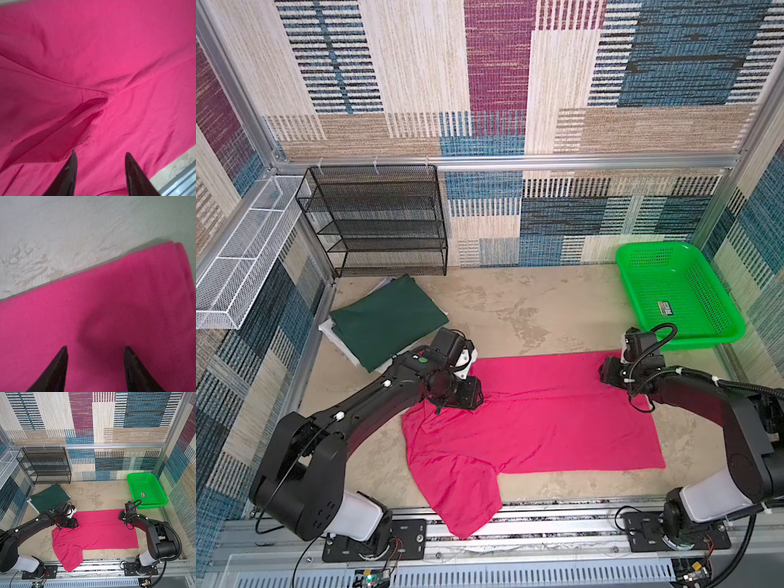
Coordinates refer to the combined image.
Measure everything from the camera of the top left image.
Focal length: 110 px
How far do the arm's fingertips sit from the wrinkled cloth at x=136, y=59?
approximately 137 millimeters
